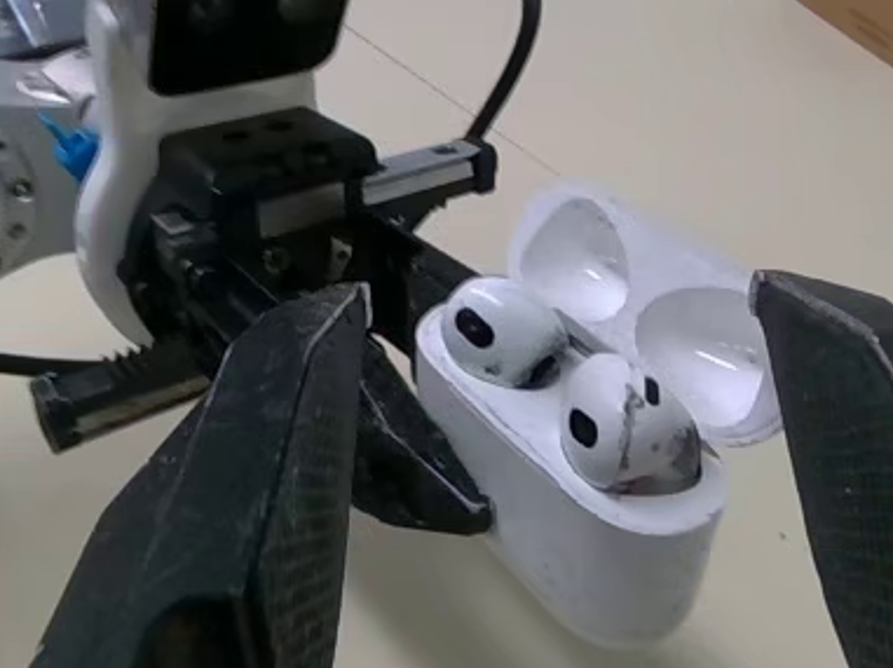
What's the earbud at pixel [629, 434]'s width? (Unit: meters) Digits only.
0.017
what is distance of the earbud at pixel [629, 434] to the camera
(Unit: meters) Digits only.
0.113
